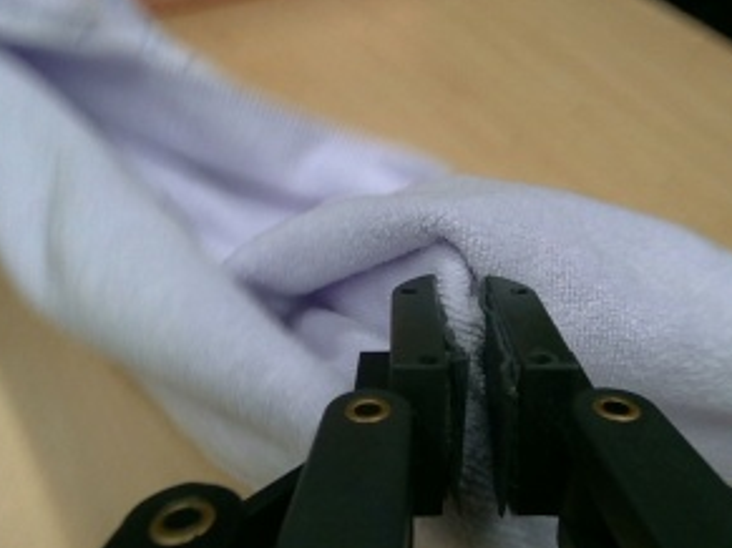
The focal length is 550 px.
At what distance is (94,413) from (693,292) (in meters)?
0.197

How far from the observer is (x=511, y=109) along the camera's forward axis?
32.5cm

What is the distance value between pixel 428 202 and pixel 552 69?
0.255 m

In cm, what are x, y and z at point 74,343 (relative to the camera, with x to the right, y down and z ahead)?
(-11.1, 2.7, 21.8)

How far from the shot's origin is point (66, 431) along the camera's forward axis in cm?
19.7

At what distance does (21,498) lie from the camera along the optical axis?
18.4 cm

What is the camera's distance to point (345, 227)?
0.539ft

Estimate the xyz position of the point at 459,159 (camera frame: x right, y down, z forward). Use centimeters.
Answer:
(5.1, -6.2, 29.4)

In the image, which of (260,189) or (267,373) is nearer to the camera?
(267,373)

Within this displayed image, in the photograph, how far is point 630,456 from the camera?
58mm

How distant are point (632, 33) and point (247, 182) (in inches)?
12.52

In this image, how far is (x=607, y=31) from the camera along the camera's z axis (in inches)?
15.33

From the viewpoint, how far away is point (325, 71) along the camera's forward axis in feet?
1.104

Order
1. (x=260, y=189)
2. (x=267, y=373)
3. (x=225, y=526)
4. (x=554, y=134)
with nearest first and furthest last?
1. (x=225, y=526)
2. (x=267, y=373)
3. (x=260, y=189)
4. (x=554, y=134)

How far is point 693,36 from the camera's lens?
0.395 m

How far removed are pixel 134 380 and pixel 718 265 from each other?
197 millimetres

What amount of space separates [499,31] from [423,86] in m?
0.092

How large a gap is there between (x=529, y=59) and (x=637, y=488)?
0.358 metres

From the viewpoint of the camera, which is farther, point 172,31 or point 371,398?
point 172,31

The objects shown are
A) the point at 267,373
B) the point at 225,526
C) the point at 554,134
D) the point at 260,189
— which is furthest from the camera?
the point at 554,134

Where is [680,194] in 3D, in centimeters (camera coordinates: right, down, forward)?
(17.4, -4.4, 28.8)

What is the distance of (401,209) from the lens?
15.4 cm
